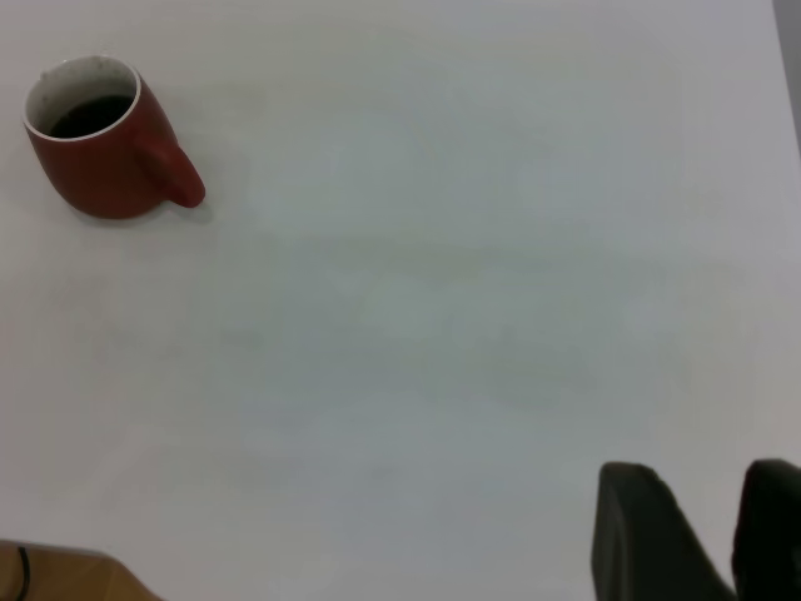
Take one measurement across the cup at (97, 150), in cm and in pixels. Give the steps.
Real span ≈ 9.4 cm
Opposite edges: (48, 178), (165, 114)
Apparent span = sqrt((165 - 48)^2 + (178 - 114)^2) = 133 px
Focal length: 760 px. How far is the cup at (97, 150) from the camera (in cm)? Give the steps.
Depth = focal length * real span / apparent span = 760 * 9.4 / 133 = 53.7 cm
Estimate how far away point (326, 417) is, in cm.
50.0
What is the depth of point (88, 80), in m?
0.544
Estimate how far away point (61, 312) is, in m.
0.542
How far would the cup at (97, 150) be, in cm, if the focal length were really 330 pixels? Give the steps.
Depth = focal length * real span / apparent span = 330 * 9.4 / 133 = 23.3 cm
